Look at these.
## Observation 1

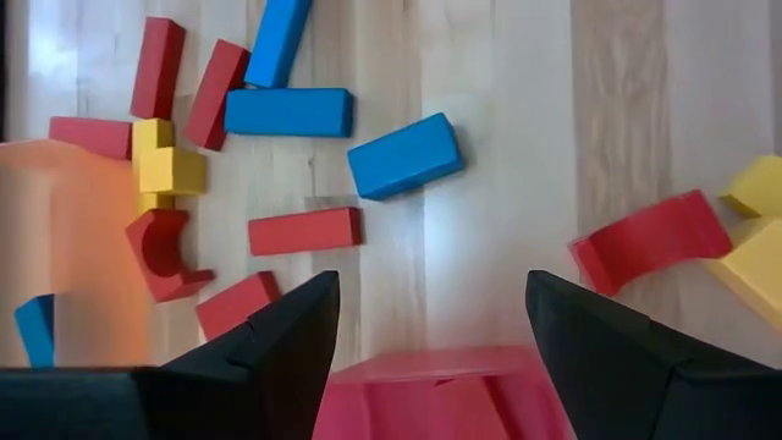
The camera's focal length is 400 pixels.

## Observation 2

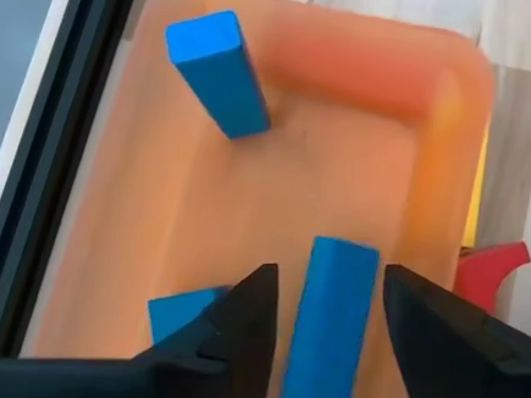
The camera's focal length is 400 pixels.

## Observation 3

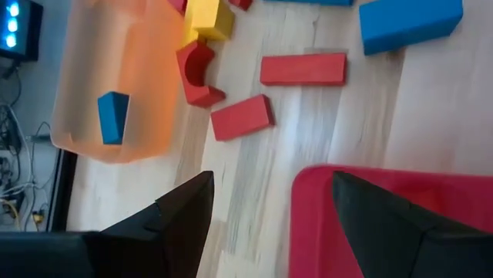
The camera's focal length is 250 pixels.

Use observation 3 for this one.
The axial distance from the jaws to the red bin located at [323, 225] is 7.9 cm.
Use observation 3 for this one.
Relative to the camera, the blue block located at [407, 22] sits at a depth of 17.4 cm.
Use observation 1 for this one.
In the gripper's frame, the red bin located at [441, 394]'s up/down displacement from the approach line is 11.3 cm down.
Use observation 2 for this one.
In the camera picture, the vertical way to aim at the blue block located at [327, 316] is down.
